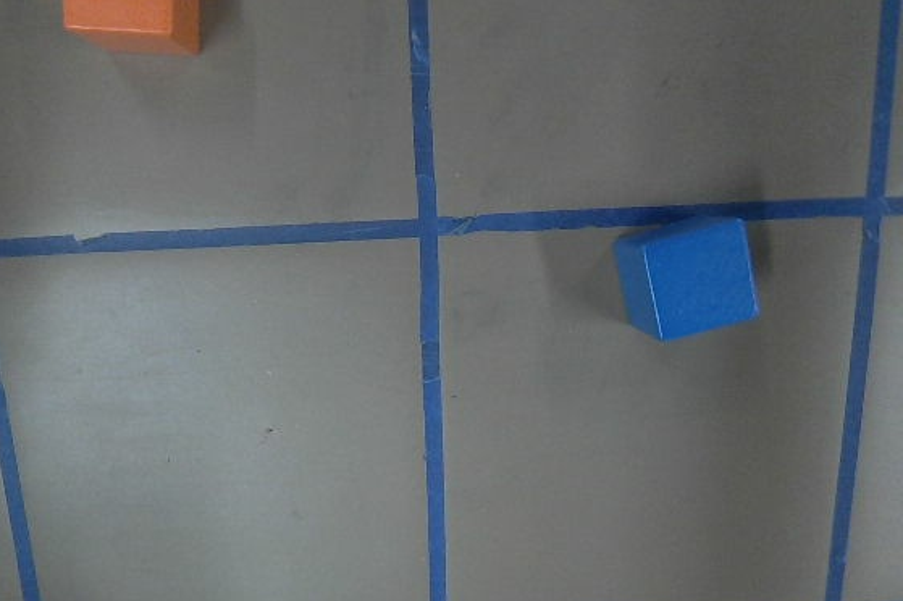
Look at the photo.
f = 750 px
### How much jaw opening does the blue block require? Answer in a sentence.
I'd estimate 6.1 cm.

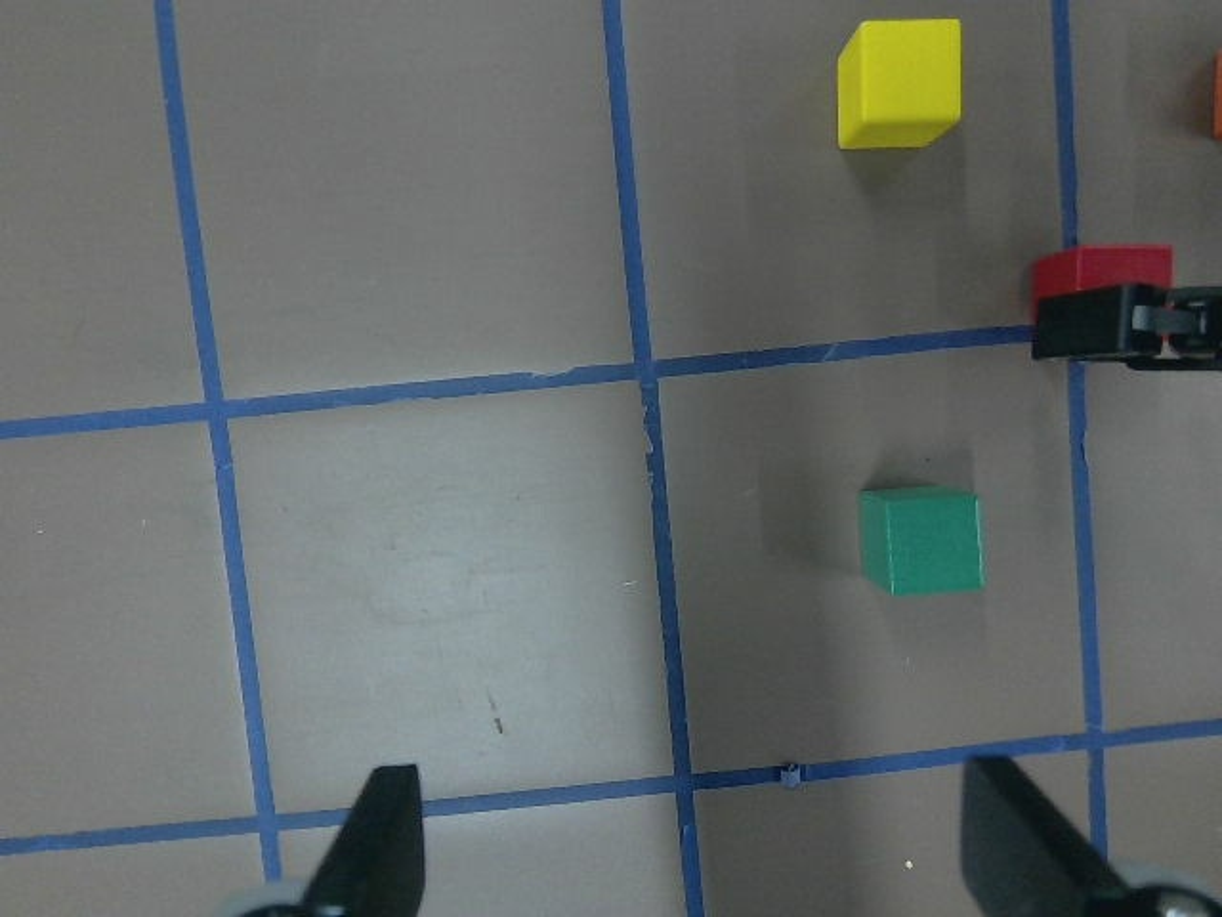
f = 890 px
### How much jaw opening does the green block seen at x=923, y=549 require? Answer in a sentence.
I'd estimate 6.0 cm.

